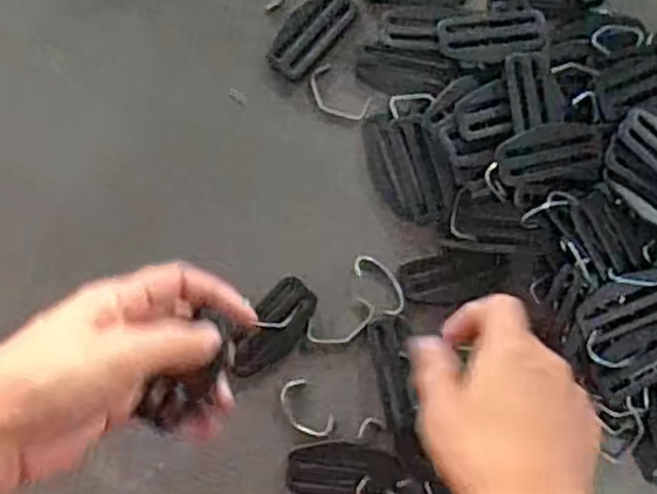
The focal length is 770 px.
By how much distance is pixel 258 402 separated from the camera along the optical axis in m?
0.406

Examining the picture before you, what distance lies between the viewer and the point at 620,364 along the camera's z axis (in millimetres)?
413

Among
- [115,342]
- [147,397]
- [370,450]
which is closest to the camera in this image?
[115,342]

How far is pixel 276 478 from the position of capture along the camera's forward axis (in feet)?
1.324

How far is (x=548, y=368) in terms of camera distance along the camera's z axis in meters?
0.341

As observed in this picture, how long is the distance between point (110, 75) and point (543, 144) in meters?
0.243

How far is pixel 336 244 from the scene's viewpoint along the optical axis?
0.428m

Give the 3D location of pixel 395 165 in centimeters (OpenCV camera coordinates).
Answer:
(3.7, -4.5, 43.0)

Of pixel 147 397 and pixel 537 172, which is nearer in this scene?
pixel 147 397

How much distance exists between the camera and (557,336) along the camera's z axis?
413 mm

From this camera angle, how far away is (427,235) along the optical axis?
42.5 centimetres

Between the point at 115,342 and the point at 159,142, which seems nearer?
the point at 115,342

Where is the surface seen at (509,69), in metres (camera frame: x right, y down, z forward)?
(0.100, -0.098, 0.428)

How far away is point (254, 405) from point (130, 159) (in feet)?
0.509

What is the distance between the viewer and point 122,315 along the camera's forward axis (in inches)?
12.76

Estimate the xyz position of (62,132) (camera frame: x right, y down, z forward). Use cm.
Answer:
(-14.9, -6.4, 43.3)

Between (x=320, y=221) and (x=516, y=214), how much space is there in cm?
10.6

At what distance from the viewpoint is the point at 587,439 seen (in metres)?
0.338

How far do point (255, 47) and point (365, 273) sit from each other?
0.142 meters

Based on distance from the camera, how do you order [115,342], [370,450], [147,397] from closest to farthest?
[115,342]
[147,397]
[370,450]

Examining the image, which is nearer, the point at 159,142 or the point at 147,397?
the point at 147,397

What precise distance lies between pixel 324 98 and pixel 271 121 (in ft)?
0.105

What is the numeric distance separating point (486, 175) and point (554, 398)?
13.3cm
